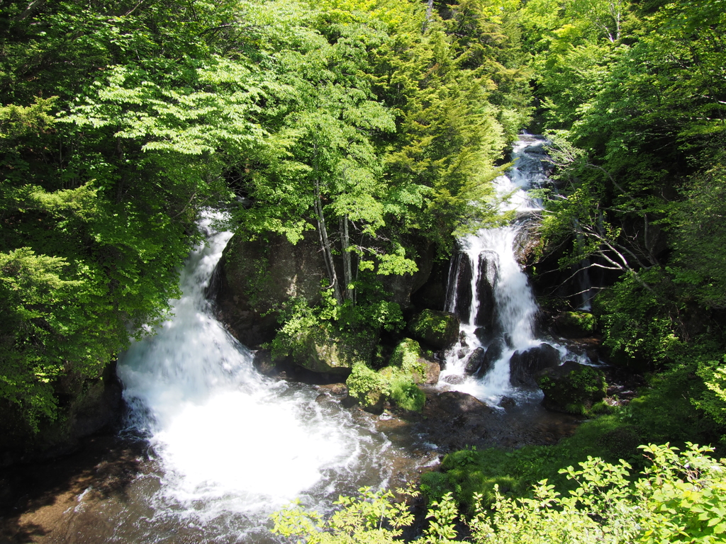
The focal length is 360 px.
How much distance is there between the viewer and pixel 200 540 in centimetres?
652

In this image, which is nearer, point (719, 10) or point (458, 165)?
point (719, 10)

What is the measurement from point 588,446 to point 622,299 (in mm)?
5347

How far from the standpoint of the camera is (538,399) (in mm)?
11391

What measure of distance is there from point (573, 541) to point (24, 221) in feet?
34.5

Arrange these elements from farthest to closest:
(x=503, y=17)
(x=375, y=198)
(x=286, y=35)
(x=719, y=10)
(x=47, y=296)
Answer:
(x=503, y=17) > (x=375, y=198) > (x=286, y=35) > (x=719, y=10) > (x=47, y=296)

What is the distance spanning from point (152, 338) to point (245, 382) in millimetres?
3115

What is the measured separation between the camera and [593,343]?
529 inches

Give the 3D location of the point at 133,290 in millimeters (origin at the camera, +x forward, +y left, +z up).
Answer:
(7684, 4868, -384)

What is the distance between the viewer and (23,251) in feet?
17.7

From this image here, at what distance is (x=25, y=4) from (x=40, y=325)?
655 cm

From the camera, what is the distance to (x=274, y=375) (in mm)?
12617

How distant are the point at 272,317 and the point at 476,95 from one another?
12.6m

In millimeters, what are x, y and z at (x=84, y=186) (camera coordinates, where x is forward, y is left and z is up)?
(6438, 4948, 1519)

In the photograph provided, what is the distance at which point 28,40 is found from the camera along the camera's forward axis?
23.4 feet

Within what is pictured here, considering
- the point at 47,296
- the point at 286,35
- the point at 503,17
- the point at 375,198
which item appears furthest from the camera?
the point at 503,17

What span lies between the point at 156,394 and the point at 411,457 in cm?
720

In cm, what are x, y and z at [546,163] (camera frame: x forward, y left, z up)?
(1827, -925, 549)

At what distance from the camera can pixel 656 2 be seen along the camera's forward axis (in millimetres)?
14164

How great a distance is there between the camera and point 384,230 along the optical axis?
13.8 m

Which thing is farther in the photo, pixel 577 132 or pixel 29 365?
pixel 577 132

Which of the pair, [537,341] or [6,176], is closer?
[6,176]

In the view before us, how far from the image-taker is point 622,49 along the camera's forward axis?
14148mm
